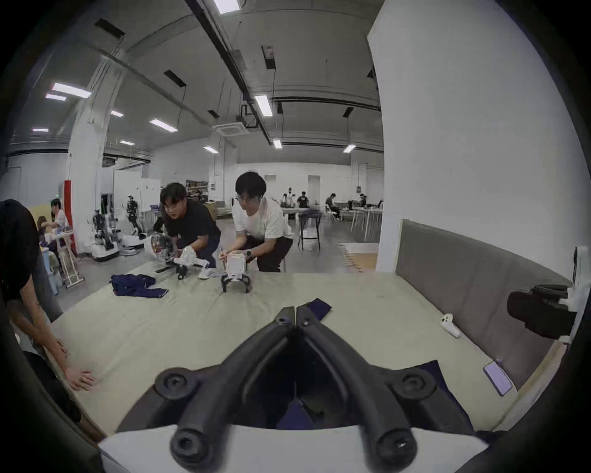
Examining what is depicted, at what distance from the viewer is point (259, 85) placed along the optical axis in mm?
4074

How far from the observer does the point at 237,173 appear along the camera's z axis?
812.4 centimetres

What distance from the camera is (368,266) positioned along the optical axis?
2.459 metres

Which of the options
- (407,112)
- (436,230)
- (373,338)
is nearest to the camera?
(373,338)

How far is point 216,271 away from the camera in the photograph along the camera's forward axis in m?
1.084

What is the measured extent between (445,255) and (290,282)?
84.6 cm

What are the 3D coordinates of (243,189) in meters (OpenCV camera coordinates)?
(-0.333, -0.301, 1.060)

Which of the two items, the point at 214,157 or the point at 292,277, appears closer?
the point at 292,277

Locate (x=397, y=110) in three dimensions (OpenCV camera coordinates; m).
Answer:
(0.828, -1.026, 1.016)

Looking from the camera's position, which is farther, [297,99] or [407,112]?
[297,99]

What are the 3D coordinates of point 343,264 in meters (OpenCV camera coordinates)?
(0.734, 0.422, 2.582)

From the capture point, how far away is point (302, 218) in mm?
3154

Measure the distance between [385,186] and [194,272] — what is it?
1702mm

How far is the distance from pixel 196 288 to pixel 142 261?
2436 millimetres

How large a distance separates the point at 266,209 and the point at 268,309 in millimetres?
754

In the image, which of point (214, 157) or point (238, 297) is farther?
point (214, 157)

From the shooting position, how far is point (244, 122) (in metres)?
4.773

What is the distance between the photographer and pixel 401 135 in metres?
1.060

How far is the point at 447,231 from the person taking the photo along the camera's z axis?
64.2 cm

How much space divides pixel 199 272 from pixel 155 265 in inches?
18.16

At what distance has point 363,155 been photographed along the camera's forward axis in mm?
7689

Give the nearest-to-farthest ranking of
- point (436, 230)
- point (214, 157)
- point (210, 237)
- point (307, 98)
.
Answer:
point (436, 230), point (210, 237), point (307, 98), point (214, 157)

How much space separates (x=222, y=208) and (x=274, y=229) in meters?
7.660
